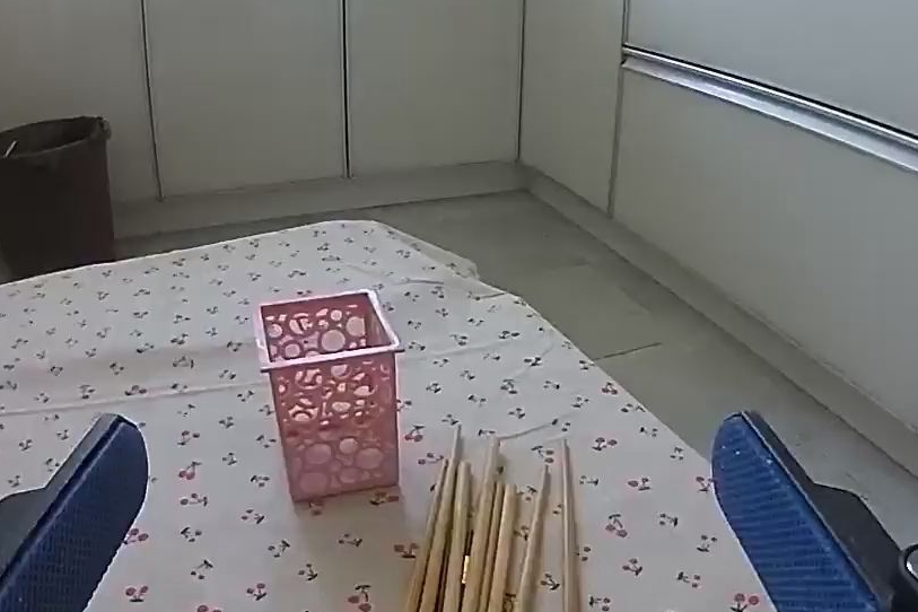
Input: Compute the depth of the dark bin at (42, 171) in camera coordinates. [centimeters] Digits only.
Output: 99.1
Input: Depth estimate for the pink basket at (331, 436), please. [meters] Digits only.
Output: 0.379
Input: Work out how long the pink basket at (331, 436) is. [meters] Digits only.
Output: 0.120
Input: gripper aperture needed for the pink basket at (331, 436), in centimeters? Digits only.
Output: 6.8
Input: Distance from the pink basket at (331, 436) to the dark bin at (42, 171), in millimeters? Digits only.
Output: 863
